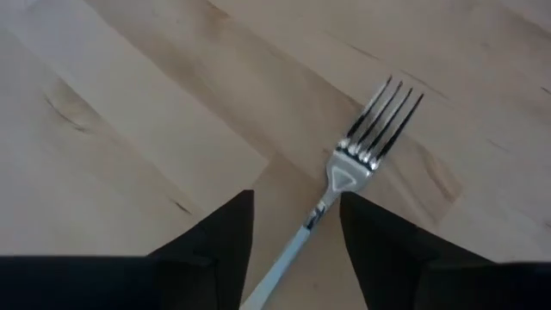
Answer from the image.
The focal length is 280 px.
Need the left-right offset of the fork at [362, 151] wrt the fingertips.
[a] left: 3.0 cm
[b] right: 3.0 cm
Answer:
b
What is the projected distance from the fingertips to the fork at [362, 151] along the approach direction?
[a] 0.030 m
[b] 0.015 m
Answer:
a
